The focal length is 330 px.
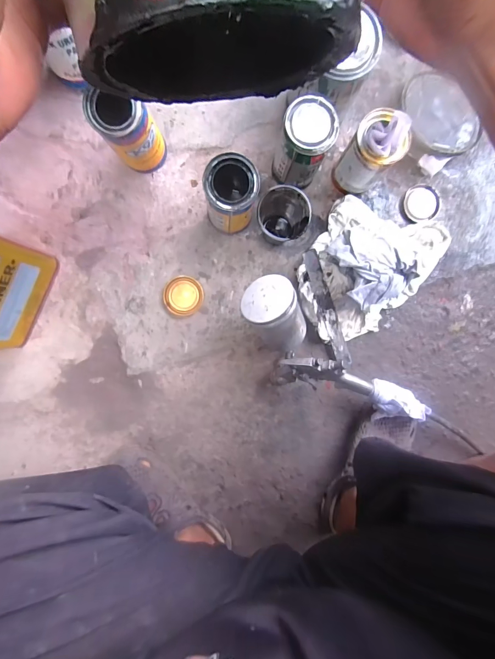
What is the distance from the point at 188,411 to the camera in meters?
0.578

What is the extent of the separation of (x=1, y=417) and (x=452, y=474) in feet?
2.105

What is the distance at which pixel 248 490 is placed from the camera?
0.599 meters

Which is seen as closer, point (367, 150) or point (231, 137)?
point (367, 150)

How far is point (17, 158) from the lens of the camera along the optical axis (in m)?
0.545

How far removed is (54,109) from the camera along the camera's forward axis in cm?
53.5

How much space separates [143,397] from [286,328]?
0.284 meters

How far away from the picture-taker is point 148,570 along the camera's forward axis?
11.77 inches

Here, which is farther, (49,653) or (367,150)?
(367,150)

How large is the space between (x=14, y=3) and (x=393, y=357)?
0.607 m

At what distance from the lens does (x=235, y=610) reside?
8.79 inches

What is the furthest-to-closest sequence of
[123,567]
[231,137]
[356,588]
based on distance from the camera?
[231,137] → [356,588] → [123,567]

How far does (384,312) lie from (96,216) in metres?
0.523

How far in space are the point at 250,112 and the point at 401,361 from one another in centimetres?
50.2

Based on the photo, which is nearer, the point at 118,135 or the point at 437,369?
the point at 118,135

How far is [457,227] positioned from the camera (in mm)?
573

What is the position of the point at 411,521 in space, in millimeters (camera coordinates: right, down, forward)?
(142, 167, 280)

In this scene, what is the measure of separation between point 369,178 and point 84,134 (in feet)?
1.515

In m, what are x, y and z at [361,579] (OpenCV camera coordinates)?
(0.113, 0.246, 0.319)

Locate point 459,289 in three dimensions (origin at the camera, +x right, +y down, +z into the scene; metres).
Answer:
(0.382, -0.073, 0.582)

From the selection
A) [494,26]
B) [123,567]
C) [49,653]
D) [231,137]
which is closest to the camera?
[494,26]

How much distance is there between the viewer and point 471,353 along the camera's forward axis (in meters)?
0.590

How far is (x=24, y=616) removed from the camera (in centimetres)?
22.4
